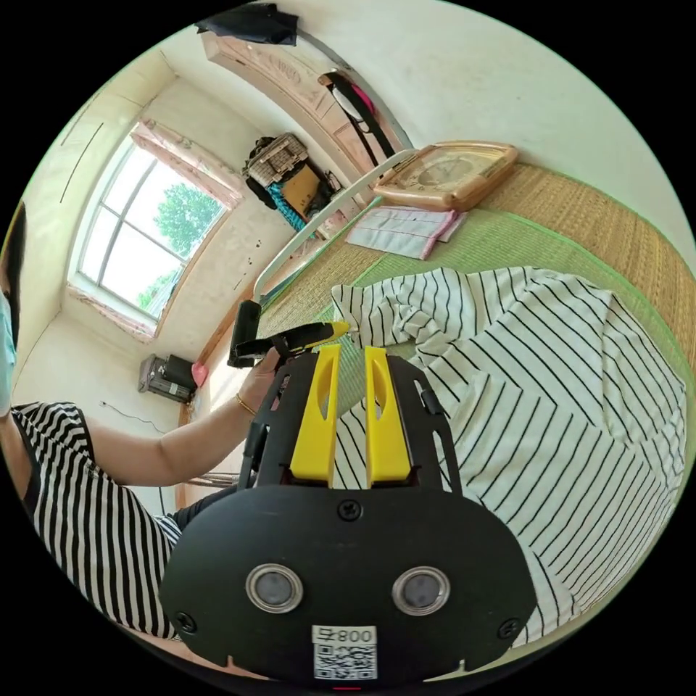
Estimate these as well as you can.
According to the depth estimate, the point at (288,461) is 0.2 ft from the camera.
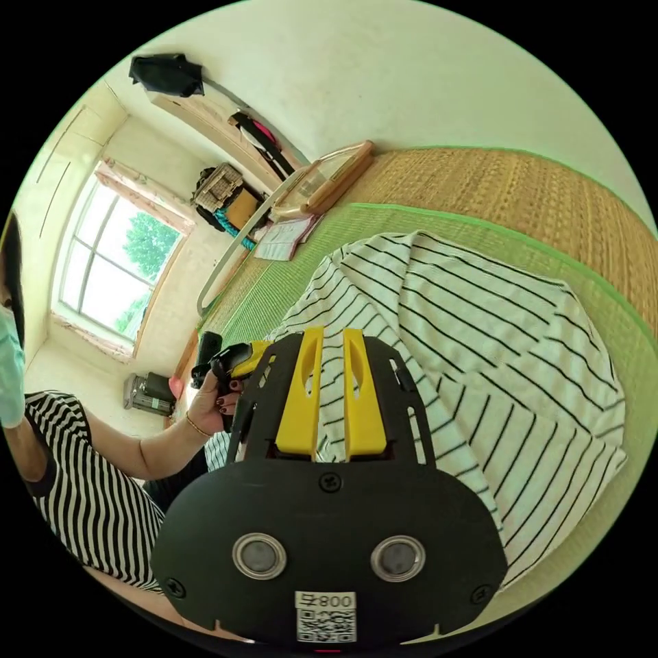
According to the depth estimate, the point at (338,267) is 1.1 ft from the camera.
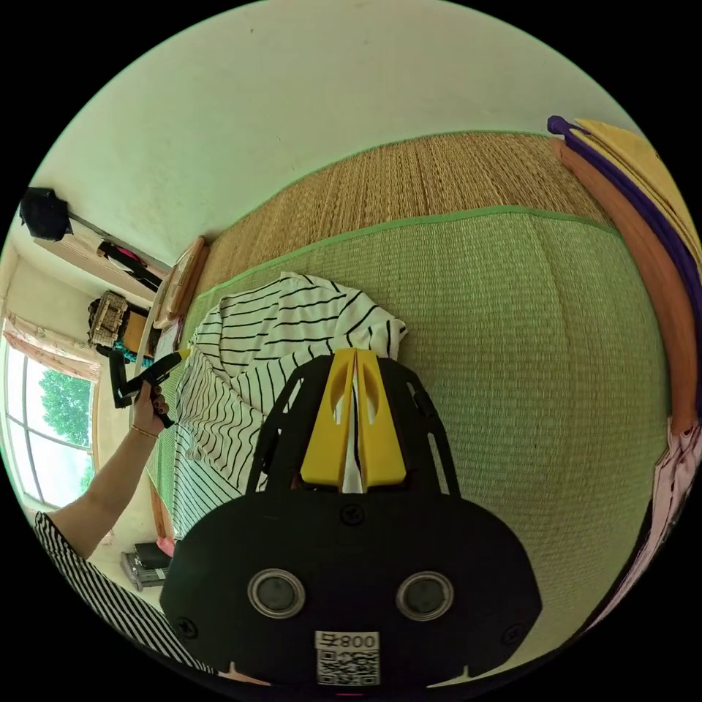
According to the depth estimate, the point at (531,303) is 0.4 ft from the camera.
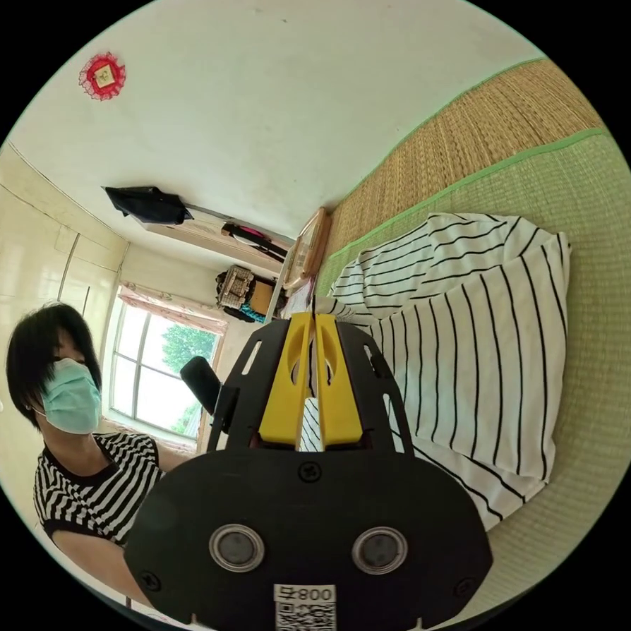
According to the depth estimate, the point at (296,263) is 3.3 ft from the camera.
